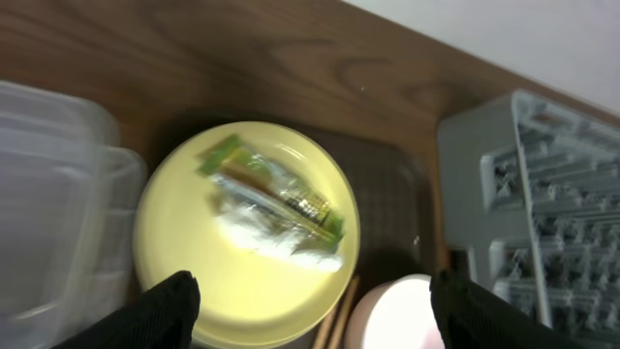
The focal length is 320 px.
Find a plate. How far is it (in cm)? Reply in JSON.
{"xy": [267, 299], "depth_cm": 26.8}
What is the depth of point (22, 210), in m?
0.211
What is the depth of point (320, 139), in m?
0.329
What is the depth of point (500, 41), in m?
0.465
